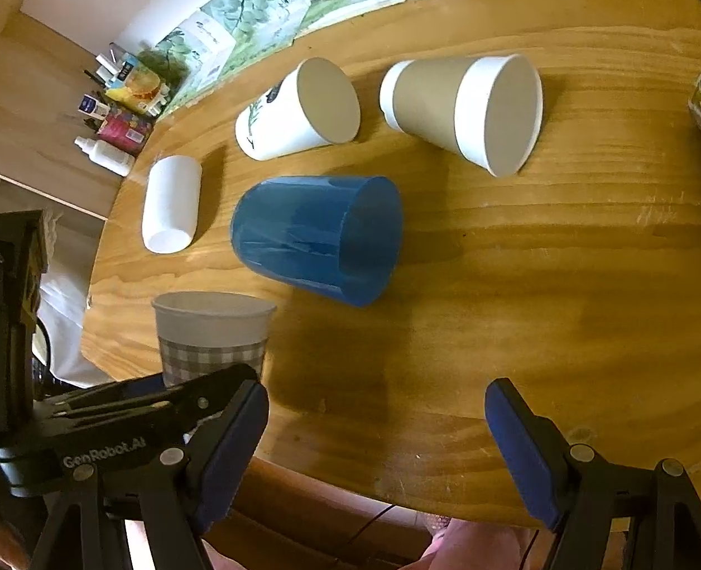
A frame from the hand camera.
camera range to the point at (553, 191): 16.9 cm
sensor-to-wooden table at (541, 317) distance: 16.0 cm
nearer the camera, the point at (622, 390) or the point at (446, 449): the point at (622, 390)
depth reading for the point at (639, 166): 14.3 cm
the point at (594, 43) depth (from camera): 16.8 cm
camera range to the point at (335, 319): 22.2 cm
distance the point at (622, 390) to the wooden table at (541, 317): 6.1 cm
dist the point at (446, 449) to the point at (606, 295): 12.0 cm
